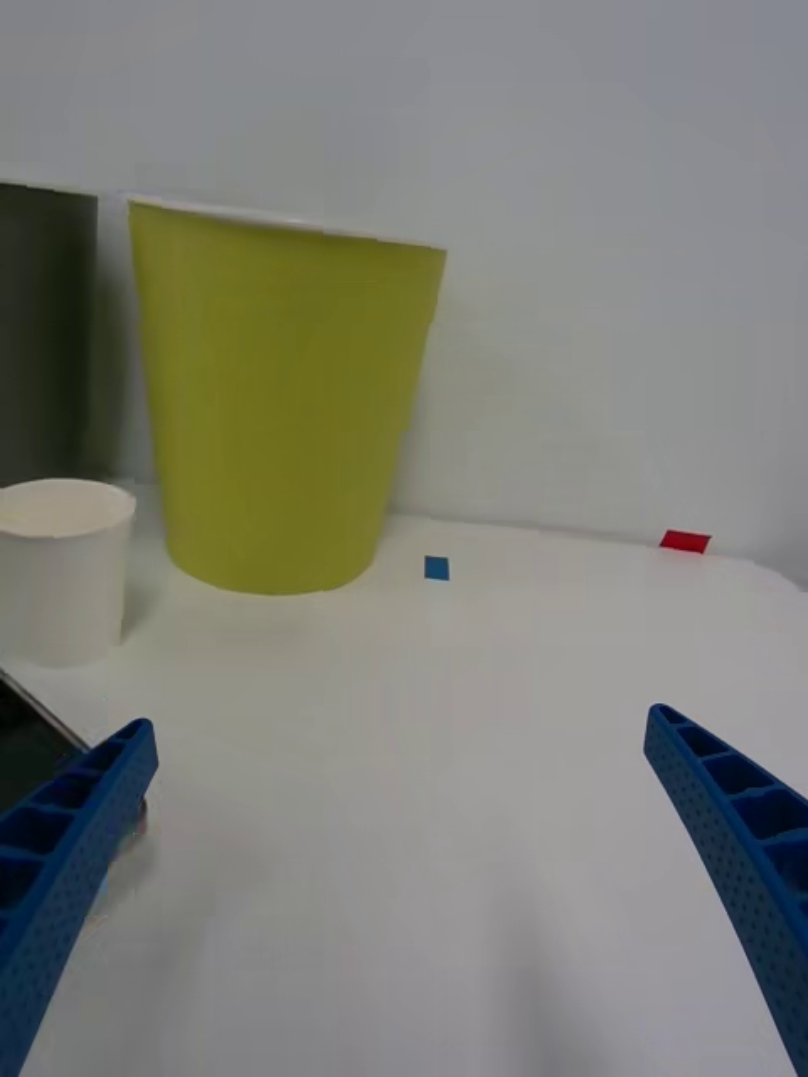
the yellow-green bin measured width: 6.5 in
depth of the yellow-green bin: 15.1 in
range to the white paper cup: 12.2 in
